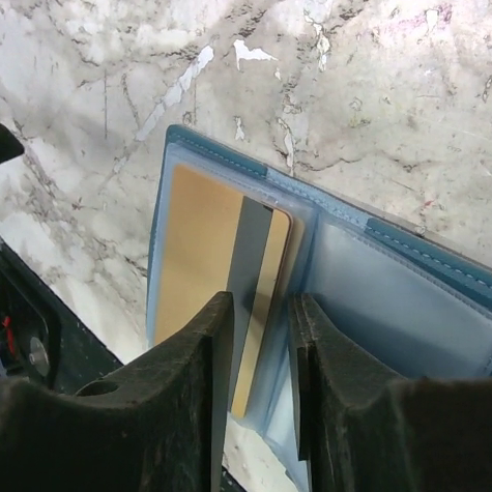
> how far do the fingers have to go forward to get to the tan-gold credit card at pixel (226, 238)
0.022 metres forward.
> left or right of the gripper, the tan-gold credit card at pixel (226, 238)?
Left, I think.
